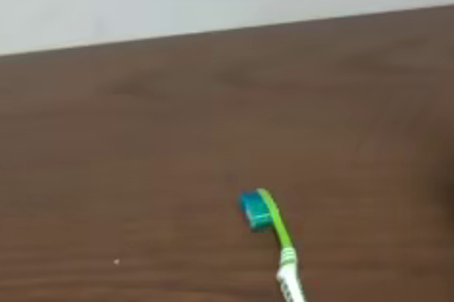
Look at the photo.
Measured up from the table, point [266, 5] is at 2.0 cm.
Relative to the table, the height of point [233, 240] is 0.0 cm.
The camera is 25.1 cm above the table.
